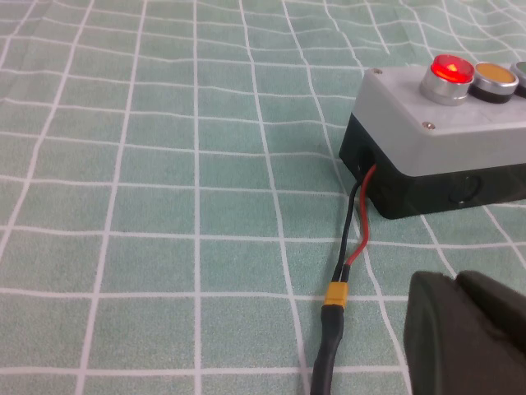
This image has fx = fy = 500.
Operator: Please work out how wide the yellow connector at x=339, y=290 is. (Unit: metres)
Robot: 0.011 metres
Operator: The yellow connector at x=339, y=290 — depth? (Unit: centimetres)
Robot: 26.6 centimetres
